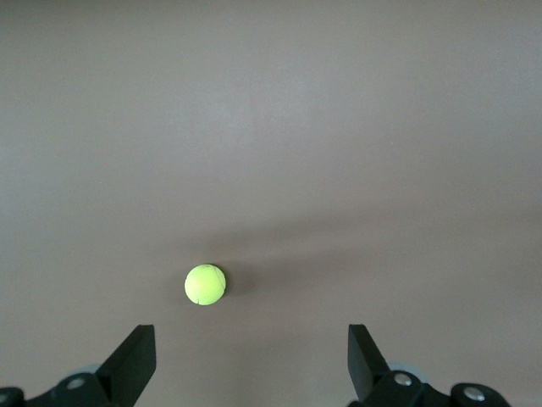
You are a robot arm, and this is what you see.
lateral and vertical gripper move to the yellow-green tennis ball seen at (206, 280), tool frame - 0.10m left / 0.09m down
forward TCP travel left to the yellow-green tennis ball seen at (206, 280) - 0.36m
